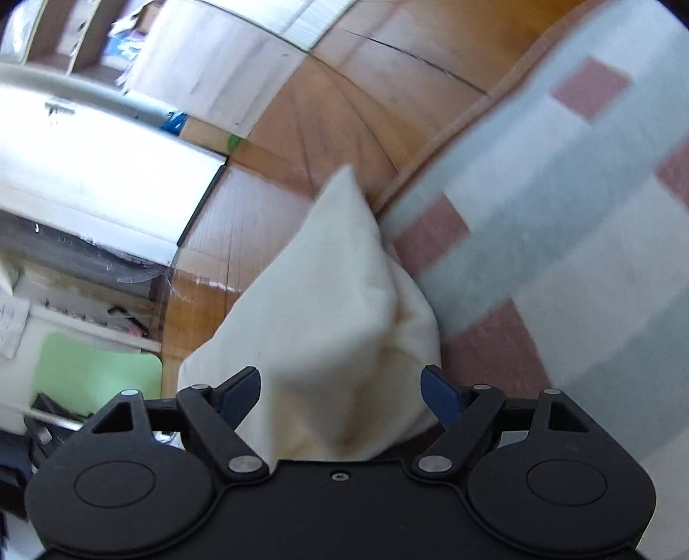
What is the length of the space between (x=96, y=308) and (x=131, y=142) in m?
1.496

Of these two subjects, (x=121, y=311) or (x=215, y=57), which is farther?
(x=121, y=311)

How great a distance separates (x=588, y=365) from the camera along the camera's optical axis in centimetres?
13.5

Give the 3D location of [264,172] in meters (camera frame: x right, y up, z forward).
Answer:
(-0.176, 0.315, 0.720)

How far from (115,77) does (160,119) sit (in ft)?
1.058

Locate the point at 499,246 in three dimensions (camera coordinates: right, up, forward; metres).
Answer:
(0.111, 0.039, 0.200)

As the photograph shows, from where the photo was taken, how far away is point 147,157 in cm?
115.4

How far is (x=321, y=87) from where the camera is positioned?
618 mm

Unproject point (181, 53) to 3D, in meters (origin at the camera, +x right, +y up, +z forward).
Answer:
(-0.558, 0.893, 0.793)

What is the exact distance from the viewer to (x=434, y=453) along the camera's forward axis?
2.41 inches

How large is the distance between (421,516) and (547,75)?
31.9 cm

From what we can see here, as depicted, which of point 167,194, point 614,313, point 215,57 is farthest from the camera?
point 167,194

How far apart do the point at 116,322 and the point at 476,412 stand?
2613mm

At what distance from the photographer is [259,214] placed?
2.094ft

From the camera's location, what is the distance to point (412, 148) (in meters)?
0.308

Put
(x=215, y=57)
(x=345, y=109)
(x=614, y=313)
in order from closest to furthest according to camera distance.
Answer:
1. (x=614, y=313)
2. (x=345, y=109)
3. (x=215, y=57)

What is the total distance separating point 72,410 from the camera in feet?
2.832

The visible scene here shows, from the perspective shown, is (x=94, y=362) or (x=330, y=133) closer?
(x=330, y=133)

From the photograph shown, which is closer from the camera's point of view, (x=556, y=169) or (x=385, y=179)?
(x=556, y=169)

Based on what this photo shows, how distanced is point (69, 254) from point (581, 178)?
279.8 centimetres

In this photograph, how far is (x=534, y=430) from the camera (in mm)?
65

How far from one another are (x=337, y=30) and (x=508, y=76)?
32.62 inches

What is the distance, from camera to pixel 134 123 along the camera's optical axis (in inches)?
39.49
